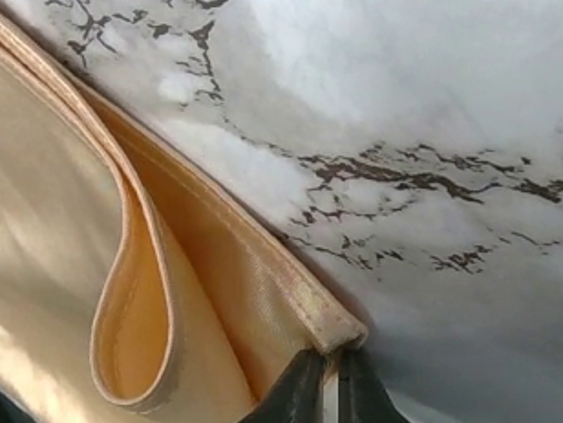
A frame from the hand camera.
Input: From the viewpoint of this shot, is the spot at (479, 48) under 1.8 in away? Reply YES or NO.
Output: NO.
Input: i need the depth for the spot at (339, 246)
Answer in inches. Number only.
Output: 5.1
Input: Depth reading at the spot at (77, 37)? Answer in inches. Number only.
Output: 5.9
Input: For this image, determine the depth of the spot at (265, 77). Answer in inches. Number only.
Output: 4.6
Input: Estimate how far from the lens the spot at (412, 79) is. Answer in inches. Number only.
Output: 3.8
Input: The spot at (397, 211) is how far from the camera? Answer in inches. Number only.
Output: 4.4
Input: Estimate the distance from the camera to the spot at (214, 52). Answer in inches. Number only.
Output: 4.8
